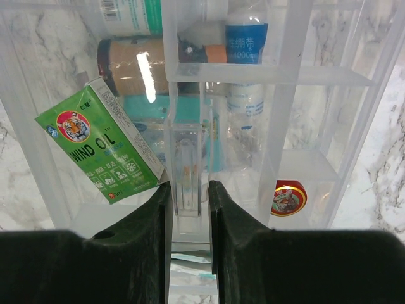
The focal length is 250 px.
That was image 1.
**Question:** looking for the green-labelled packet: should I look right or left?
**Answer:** Left.

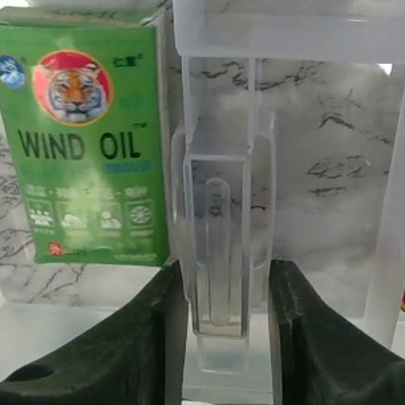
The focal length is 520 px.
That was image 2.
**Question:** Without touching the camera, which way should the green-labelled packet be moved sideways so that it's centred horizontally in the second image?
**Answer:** Right.

